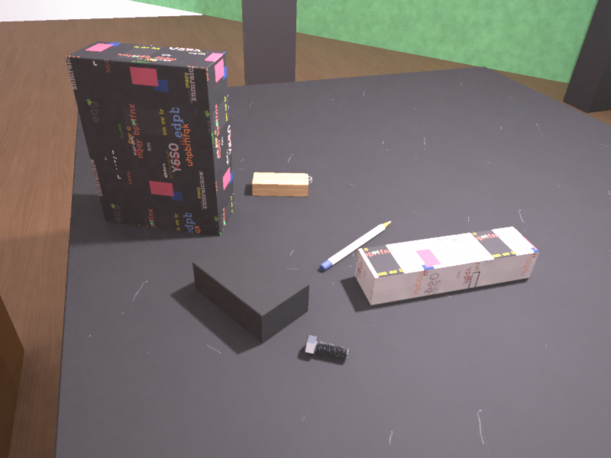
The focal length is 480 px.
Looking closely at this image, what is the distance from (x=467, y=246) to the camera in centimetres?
52.3

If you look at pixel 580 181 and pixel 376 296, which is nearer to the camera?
pixel 376 296

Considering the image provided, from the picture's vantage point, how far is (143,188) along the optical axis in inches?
22.29

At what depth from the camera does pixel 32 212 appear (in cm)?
176.1

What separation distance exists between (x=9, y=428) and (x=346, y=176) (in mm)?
927

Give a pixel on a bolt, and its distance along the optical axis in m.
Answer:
(324,347), 0.437 m

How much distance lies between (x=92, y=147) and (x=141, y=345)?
241 millimetres

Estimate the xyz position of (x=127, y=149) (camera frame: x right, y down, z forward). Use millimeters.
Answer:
(-200, -88, 540)

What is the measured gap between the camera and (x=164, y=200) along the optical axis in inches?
22.47

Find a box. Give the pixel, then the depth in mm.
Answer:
(444, 264), 496 mm

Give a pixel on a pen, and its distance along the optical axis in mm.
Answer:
[353,246], 567 mm

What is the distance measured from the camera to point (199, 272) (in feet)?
1.590

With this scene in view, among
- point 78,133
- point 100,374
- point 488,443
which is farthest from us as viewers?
point 78,133

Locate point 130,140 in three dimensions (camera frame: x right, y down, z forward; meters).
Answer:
(-0.193, -0.097, 0.532)

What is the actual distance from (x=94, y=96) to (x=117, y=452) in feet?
1.150

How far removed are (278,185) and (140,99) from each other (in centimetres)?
22.0

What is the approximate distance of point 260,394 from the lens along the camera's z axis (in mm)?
406

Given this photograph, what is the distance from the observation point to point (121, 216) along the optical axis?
0.595 metres

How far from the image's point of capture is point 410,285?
1.631 feet

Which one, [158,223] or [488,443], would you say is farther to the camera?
[158,223]

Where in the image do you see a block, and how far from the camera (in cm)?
(280, 185), 65.9 cm
